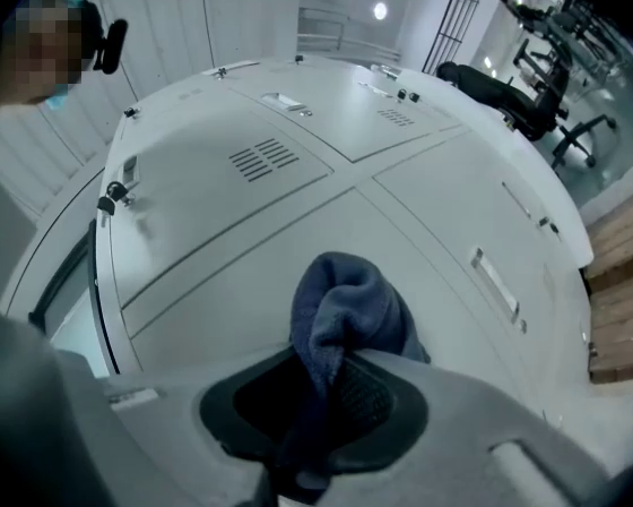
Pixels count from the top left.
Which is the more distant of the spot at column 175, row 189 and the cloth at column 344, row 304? The spot at column 175, row 189
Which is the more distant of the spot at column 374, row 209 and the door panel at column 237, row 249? The spot at column 374, row 209
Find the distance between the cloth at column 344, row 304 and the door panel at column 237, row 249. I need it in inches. About 3.8 in
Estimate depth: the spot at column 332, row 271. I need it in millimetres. About 106 mm
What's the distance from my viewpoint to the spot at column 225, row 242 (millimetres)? About 137 mm
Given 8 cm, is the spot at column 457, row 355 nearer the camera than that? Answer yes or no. No
